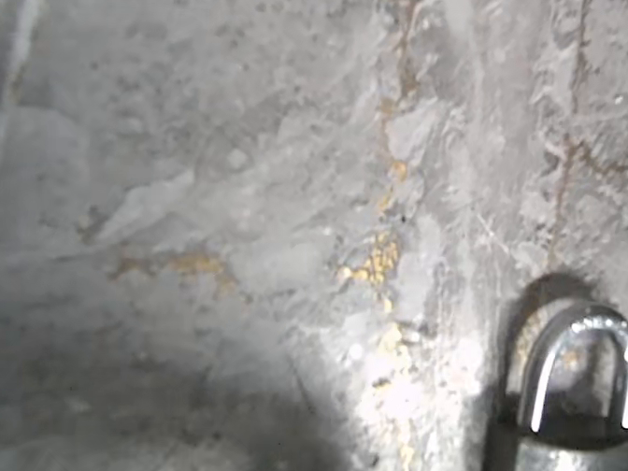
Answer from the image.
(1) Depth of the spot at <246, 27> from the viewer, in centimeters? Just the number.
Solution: 9.6
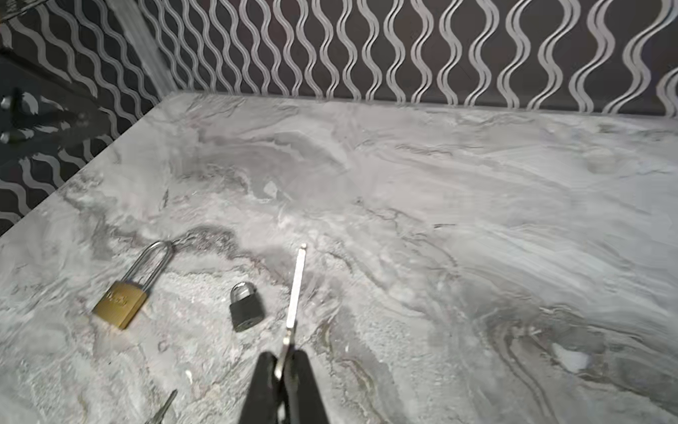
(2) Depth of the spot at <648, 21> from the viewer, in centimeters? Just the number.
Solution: 42.7
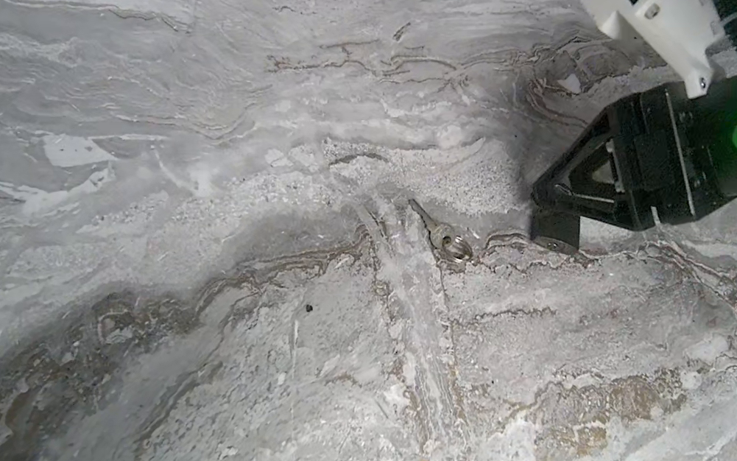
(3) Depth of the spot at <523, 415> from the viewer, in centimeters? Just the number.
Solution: 27.7
